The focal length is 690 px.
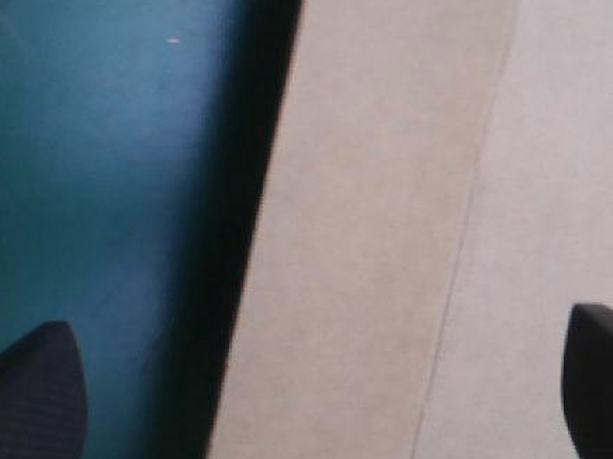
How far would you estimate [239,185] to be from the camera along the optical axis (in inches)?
9.02

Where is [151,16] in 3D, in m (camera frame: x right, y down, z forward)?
(-0.048, -0.066, 0.210)

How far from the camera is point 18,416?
0.325 feet

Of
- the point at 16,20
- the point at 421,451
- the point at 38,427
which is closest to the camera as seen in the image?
the point at 38,427

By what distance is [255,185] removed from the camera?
0.758 feet

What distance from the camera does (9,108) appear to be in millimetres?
199

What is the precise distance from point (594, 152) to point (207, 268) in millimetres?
167

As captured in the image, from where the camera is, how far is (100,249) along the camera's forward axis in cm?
21.5

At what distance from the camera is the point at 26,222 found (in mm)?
206

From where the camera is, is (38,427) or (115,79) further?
(115,79)

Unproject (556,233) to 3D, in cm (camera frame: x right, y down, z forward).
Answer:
(10.2, 0.2, 28.4)

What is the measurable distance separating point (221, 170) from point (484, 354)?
131 mm

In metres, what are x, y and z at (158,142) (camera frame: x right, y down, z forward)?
(-0.046, -0.027, 0.217)

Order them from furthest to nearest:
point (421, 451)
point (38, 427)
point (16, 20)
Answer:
point (421, 451), point (16, 20), point (38, 427)

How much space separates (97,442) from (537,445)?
0.179 meters

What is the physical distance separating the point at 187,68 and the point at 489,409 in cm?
17.9

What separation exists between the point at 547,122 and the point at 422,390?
0.380 feet

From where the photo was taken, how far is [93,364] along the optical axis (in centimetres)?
22.0

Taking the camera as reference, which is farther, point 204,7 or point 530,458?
point 530,458

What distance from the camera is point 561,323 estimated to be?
0.292 metres

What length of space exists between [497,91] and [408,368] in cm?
10.9

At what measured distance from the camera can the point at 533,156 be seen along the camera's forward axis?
0.273m
